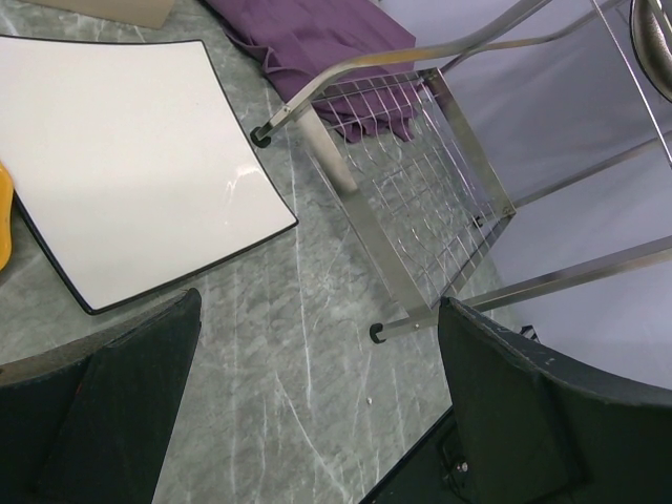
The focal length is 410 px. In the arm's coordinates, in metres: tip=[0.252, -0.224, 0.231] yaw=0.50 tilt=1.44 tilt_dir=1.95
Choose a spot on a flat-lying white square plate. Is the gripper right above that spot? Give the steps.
Flat-lying white square plate: pixel (143, 186)
Going straight down, the gripper lands at: (130, 386)
Error right in the picture ≈ -0.031 m (measured in the arm's xy plane; from this camera angle, the point appears right of the landing spot)
Error up in the picture ≈ 0.152 m
Picture right, in the arm's axes = (cos(yaw), sin(yaw)) = (cos(0.50), sin(0.50)) = (0.878, 0.479)
Picture up, in the arm's axes = (-sin(yaw), cos(yaw)) = (-0.479, 0.878)
Move = error right · picture right + error up · picture up = -0.031 · (0.878, 0.479) + 0.152 · (-0.479, 0.878) = (-0.100, 0.119) m
Target = tip + move = (0.252, -0.224) + (-0.100, 0.119) = (0.152, -0.105) m
Length of the move = √((-0.100)² + 0.119²) = 0.155 m
Lined up (within 0.02 m)? 0.155 ≥ 0.02, so no
